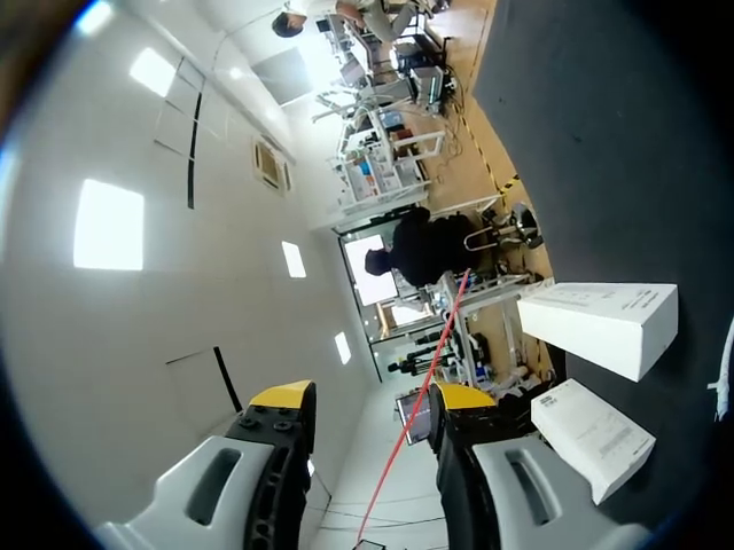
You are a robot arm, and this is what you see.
lens-to-surface at column 334, row 385 distance: 3.83 m
Euclidean the surface at column 184, row 305–the surface at column 562, row 406: 2.11 m
the surface at column 562, row 406 camera distance: 0.30 m
depth at the surface at column 291, row 110: 4.70 m
real distance the surface at column 220, row 143 to the surface at column 291, row 110: 3.57 m
the surface at column 184, row 305 depth estimate: 1.42 m
camera-to-surface at column 190, row 281 distance: 1.56 m
